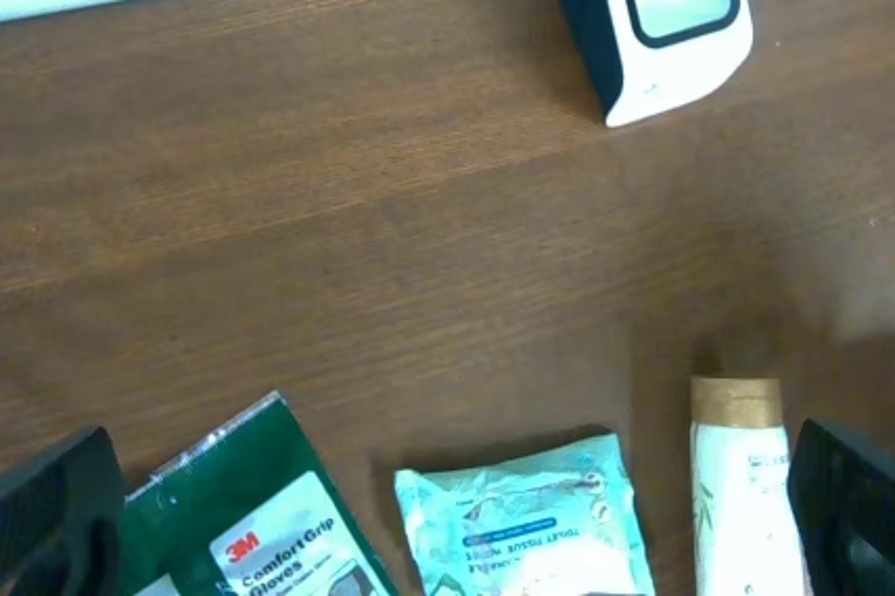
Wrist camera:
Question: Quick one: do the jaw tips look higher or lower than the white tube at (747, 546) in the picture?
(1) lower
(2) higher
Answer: 2

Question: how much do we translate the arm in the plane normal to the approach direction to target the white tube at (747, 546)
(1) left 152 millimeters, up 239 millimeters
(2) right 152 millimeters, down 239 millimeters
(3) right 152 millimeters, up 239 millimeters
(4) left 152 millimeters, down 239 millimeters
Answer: 2

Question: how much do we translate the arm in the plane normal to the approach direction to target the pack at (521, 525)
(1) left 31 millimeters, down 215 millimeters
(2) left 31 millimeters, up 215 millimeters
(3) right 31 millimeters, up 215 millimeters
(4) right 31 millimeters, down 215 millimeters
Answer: 4

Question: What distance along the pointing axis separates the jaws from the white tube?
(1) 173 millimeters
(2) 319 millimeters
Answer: 1

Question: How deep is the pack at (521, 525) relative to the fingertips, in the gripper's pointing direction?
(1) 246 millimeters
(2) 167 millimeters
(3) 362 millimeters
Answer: 2

